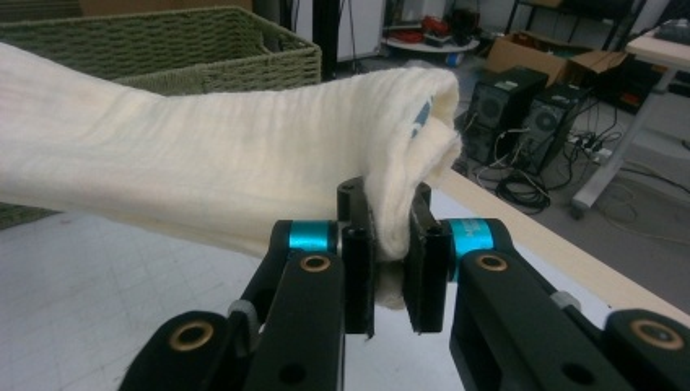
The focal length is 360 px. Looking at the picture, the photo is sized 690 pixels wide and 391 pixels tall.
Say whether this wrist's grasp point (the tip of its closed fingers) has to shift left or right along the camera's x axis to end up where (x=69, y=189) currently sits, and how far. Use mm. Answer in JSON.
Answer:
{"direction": "left", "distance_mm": 136}

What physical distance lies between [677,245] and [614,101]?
1.331m

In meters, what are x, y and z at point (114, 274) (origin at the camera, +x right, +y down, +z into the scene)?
(-0.199, 0.069, 0.303)

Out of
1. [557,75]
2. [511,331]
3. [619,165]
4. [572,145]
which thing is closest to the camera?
[511,331]

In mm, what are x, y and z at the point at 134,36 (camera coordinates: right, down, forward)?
(-317, -238, 529)

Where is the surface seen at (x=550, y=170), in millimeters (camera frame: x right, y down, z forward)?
(995, -119, 1698)

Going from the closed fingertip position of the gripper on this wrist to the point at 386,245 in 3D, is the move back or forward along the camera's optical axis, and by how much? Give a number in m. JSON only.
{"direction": "back", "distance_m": 0.026}

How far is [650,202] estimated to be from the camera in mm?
1541

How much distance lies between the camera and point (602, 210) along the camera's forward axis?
1.475 metres

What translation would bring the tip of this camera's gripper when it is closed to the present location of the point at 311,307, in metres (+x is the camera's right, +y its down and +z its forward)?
(-0.014, 0.011, -0.056)

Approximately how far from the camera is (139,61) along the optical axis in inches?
21.60

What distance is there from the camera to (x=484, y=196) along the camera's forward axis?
17.59 inches

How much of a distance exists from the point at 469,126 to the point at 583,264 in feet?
4.503

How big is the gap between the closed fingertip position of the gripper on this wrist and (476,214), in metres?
0.330

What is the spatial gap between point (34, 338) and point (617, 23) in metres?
2.974

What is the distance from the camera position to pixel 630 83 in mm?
2172

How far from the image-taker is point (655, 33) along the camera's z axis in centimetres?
117.3

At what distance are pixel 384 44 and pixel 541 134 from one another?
1.756m

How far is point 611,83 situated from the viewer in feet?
7.389

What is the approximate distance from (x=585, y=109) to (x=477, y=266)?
270.5cm

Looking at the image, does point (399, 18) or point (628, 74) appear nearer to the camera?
point (628, 74)

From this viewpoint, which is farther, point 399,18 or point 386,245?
point 399,18

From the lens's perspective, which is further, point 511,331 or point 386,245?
point 386,245

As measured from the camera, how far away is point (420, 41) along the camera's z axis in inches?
108.97

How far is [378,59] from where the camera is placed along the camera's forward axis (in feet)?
9.156

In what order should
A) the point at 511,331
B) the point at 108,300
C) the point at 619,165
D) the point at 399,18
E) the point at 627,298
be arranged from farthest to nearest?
the point at 399,18 → the point at 619,165 → the point at 627,298 → the point at 108,300 → the point at 511,331

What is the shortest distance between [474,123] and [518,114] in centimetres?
19.9
